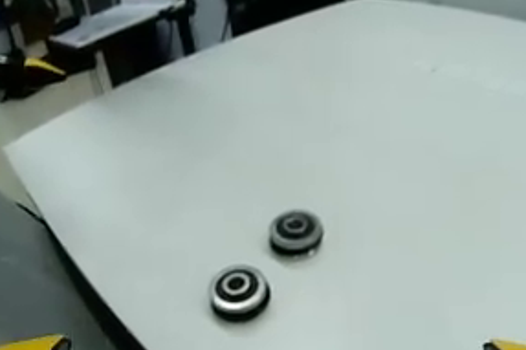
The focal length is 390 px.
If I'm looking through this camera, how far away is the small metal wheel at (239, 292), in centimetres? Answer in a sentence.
The small metal wheel at (239, 292) lies at roughly 25.5 cm from the camera.

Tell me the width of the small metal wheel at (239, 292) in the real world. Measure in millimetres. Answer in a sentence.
Width-wise, the small metal wheel at (239, 292) comes in at 41 mm.

